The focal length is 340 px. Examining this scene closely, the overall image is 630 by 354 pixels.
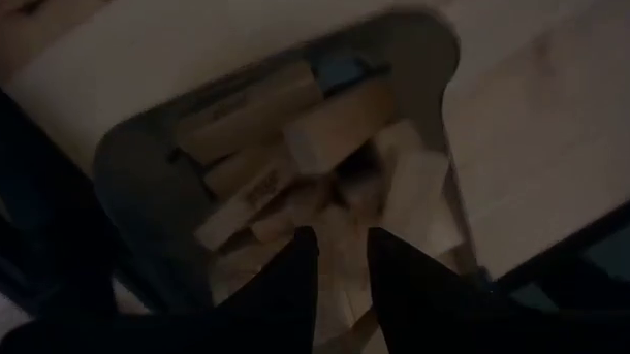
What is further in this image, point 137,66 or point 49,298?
point 137,66

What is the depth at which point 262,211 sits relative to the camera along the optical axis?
16.3cm

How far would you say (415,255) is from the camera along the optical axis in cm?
8.1

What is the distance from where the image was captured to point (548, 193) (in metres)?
0.242

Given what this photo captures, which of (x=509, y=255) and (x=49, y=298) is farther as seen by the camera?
(x=509, y=255)

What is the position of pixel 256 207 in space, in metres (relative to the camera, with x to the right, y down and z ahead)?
(-0.028, 0.015, 0.158)

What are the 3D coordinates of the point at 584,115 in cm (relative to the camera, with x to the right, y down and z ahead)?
(18.2, -4.2, 22.5)

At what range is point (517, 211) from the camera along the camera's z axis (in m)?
0.244

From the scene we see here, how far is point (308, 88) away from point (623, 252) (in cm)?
29.5

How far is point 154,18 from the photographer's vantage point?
0.175 meters

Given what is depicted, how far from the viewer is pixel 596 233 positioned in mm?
260

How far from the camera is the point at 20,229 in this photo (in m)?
0.175

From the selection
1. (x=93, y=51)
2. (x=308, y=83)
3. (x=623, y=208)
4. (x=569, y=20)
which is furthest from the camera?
(x=623, y=208)

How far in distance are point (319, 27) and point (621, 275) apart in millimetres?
311

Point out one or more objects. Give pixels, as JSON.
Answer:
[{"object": "grey bin", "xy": [135, 170]}]

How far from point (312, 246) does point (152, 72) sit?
0.150m

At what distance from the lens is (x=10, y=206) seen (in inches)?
6.83

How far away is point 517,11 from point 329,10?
113 mm
